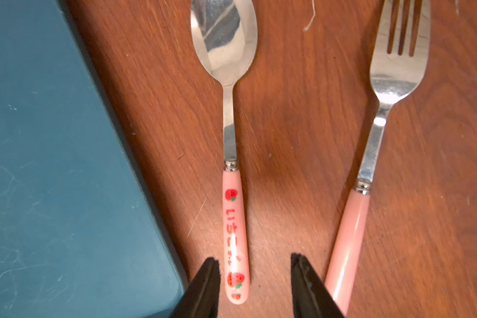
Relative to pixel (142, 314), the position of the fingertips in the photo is higher.
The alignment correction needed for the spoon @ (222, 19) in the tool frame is 0.019 metres left and 0.094 metres up.
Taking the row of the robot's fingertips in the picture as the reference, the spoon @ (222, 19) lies above it.
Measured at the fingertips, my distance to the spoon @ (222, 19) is 0.112 metres.
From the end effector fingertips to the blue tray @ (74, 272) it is 0.146 metres.
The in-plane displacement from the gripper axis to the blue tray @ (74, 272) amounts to 0.131 metres left and 0.053 metres down.
